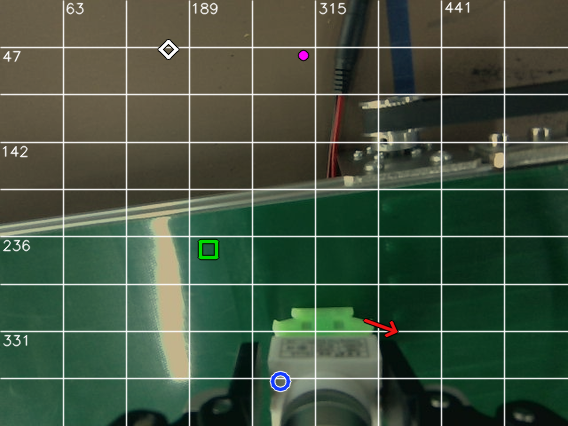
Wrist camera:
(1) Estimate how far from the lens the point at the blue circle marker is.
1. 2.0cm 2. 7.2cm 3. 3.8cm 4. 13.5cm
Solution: 4.
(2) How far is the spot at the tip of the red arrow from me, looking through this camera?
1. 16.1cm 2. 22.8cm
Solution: 1.
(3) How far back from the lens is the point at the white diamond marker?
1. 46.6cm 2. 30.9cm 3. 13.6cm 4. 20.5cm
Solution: 4.
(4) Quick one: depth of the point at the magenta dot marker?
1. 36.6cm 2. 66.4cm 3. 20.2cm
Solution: 3.
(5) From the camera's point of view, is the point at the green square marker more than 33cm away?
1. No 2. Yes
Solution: 1.
